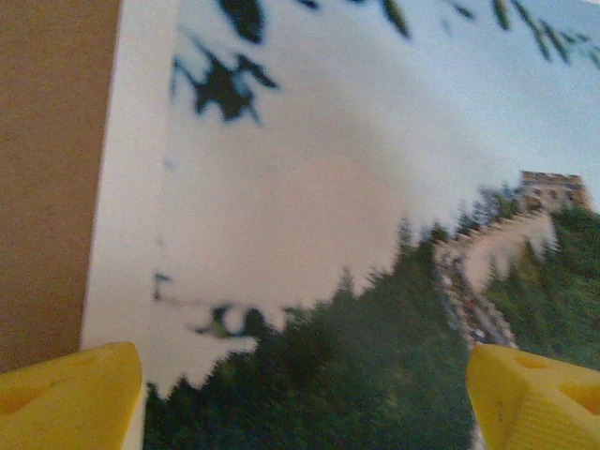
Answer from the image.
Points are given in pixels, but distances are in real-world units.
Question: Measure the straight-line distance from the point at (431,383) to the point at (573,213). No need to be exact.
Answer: ~0.12 meters

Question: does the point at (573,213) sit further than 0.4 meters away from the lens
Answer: No

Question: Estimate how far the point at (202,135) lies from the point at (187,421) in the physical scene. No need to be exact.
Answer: It's about 0.09 meters.

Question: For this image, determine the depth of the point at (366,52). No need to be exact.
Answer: The depth is 0.15 meters.

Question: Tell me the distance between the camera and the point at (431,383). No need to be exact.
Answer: Approximately 0.13 meters.

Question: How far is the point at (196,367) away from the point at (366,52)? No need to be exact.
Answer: Around 0.13 meters, point to point.

